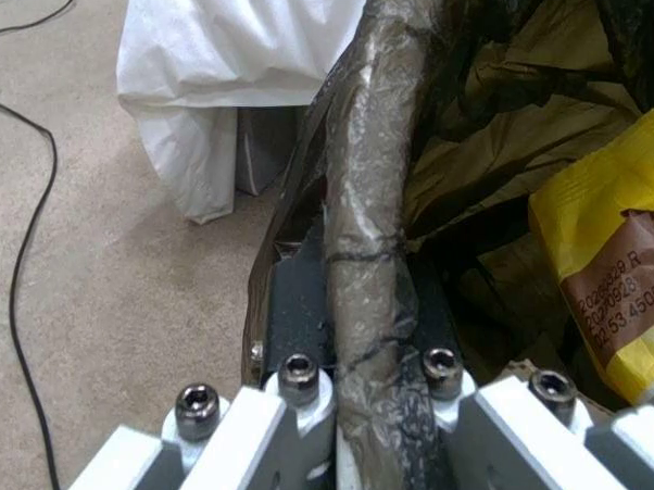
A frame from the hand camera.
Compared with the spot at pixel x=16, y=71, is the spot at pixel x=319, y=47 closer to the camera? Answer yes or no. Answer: yes
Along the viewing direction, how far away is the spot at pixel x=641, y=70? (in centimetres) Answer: 20.3
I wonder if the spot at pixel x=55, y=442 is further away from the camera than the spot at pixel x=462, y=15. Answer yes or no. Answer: yes
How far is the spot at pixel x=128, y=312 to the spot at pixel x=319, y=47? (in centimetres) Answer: 33.3
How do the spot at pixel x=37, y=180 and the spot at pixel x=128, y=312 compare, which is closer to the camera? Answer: spot at pixel x=128, y=312
